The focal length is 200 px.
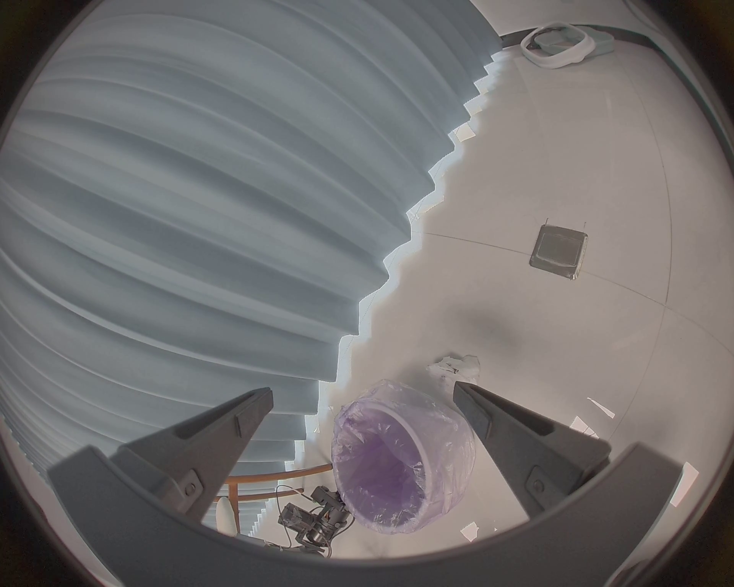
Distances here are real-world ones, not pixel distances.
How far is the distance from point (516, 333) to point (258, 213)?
66.1cm

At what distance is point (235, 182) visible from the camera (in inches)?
16.04

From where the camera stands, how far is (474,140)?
0.570 meters

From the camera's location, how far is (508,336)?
1.235 feet

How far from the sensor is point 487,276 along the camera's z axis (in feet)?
1.491

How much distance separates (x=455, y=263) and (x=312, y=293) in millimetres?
457

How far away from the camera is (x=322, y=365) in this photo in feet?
2.354

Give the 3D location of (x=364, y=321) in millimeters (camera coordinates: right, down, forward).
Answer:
(-8, 107, 760)

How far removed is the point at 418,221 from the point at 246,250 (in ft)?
1.931

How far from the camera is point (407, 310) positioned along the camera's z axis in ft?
2.040

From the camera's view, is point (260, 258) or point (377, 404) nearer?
point (377, 404)

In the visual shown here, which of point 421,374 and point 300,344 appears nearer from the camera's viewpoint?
point 421,374

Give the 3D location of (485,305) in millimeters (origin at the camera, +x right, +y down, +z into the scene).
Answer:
(292, 29, 440)

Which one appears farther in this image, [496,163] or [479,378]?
[496,163]

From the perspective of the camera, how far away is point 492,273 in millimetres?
448

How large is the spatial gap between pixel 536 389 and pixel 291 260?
691mm

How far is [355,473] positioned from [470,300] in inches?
18.88

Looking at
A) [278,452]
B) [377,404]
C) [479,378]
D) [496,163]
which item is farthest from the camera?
[278,452]

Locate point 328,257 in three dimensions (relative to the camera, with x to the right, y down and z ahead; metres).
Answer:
(-0.113, -0.109, 0.575)

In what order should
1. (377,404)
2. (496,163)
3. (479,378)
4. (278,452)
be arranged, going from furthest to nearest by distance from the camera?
(278,452) → (496,163) → (479,378) → (377,404)

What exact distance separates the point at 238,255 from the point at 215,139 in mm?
315

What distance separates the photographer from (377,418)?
1.051 ft

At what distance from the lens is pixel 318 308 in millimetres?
640
